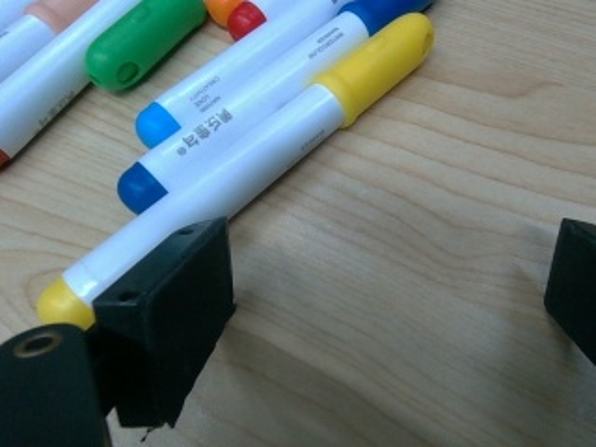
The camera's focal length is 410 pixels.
The yellow cap near (365,75) is at a depth of 0.120 metres.
The yellow cap near (365,75) is roughly 0.015 metres across.
